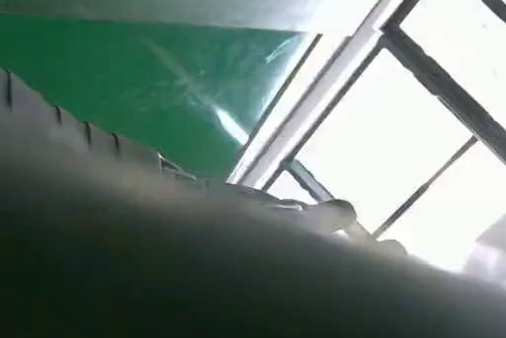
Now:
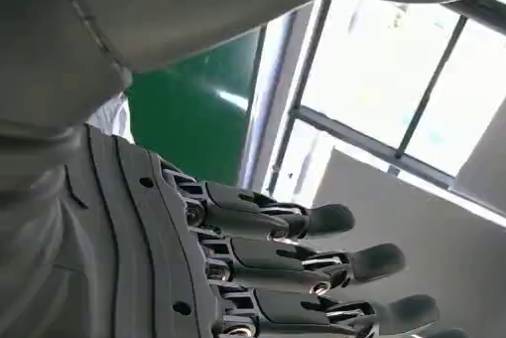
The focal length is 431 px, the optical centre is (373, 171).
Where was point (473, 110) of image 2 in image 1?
[455, 225]
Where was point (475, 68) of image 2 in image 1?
[470, 186]
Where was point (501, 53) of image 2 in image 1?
[498, 182]
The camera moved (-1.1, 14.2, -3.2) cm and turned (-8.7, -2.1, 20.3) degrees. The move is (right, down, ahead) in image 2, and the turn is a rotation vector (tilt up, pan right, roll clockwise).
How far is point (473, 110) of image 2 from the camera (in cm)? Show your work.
Same point in image 1: (455, 225)
Lens distortion: small
Without the rotation = (455, 225) rotated by (8.7, 2.1, -20.3) degrees = (473, 126)
Shift in y = 126 − 110 = 16 px
Pixels from centre = 126 − 171 = -45 px
Depth = (focal length × move down − pixels from centre × move ahead) / shift = (431 × 14.2 − (-45) × (-3.2)) / 16 = (6120.2 − 144) / 16 = 5976.2 / 16 = 373.5 cm
